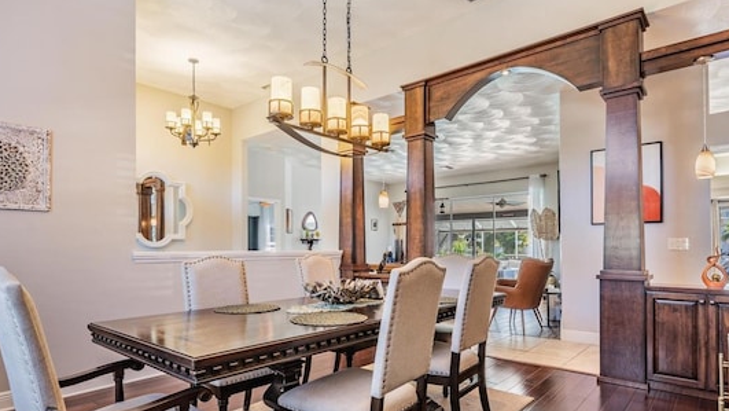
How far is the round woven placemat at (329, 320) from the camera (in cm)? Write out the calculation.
Endpoints: (290, 319), (367, 319)
Physical span: about 38.6 cm
Span in the image = 367 - 290 = 77 px
Focal length: about 420 px
Depth = focal length * physical span / span in the image = 420 * 38.6 / 77 = 210.5 cm
